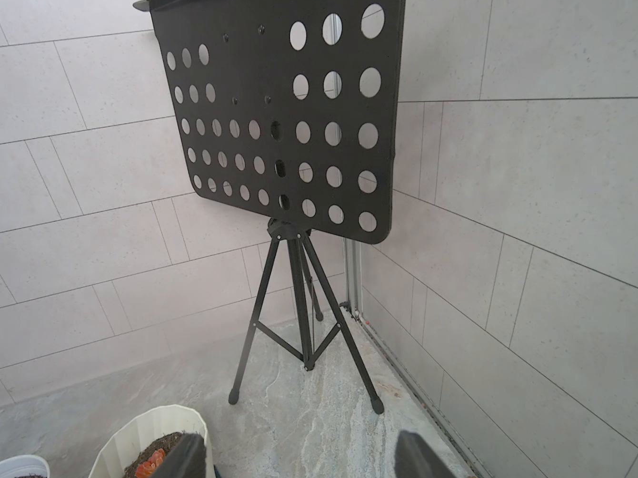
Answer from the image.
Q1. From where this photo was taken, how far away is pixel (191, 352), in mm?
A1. It's roughly 699 mm from the lens.

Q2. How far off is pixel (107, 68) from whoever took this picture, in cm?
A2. I'd estimate 53.1 cm.

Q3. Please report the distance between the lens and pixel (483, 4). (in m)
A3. 0.371 m.

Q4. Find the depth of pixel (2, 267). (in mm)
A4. About 555 mm from the camera.

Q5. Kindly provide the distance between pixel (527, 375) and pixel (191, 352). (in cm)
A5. Just about 63.0 cm.

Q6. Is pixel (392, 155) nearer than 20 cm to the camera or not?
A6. no

